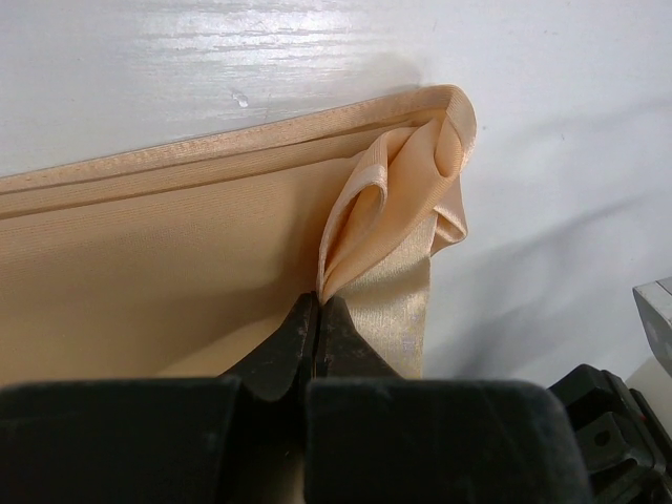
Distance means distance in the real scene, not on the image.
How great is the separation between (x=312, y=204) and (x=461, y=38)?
0.280ft

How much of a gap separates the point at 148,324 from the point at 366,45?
115mm

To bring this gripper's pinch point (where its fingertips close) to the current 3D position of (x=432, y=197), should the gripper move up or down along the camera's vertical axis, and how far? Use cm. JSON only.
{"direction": "up", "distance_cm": 3.7}

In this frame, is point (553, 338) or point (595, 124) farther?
point (553, 338)

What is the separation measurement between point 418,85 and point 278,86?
0.056 metres

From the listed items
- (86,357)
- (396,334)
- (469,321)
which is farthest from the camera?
(469,321)

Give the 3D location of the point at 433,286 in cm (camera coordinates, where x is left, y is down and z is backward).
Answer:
(-4.7, 1.4, -20.3)

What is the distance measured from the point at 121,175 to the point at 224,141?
30 mm

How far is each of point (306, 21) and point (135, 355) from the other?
11.6cm

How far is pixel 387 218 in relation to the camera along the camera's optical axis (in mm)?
143

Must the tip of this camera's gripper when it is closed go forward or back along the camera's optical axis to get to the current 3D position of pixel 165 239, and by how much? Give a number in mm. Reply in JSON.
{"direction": "back", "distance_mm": 28}

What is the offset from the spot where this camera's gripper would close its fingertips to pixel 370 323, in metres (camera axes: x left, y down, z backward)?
(-0.018, 0.010, -0.015)

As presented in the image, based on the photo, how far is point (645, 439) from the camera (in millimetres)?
174

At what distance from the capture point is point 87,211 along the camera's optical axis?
10.9 centimetres

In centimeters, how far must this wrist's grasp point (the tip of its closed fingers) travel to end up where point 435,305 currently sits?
8.2

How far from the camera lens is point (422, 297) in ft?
0.567

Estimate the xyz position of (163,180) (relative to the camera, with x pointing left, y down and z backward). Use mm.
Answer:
(50, -22, -116)

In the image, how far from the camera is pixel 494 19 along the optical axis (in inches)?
6.21

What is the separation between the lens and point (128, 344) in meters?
0.128

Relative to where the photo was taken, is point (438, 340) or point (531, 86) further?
point (438, 340)

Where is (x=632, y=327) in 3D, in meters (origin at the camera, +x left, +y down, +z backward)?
(-0.289, 0.068, -0.399)

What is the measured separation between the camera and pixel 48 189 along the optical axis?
103 millimetres

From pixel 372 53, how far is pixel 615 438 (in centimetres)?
18.0

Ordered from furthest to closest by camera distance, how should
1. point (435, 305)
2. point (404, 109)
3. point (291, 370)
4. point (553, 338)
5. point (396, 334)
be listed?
point (553, 338), point (435, 305), point (396, 334), point (404, 109), point (291, 370)

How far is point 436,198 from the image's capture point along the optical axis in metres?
0.142

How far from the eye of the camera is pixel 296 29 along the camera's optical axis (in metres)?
0.120

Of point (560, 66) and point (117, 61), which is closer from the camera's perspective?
point (117, 61)
